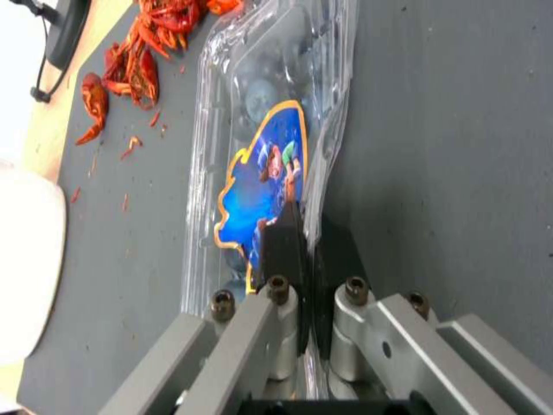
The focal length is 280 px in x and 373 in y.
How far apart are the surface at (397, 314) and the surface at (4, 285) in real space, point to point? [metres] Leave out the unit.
0.403
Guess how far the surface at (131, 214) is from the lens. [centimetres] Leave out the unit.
26.9
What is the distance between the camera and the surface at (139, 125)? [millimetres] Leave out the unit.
291
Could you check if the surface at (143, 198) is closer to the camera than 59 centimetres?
Yes
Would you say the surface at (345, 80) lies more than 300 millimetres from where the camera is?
No
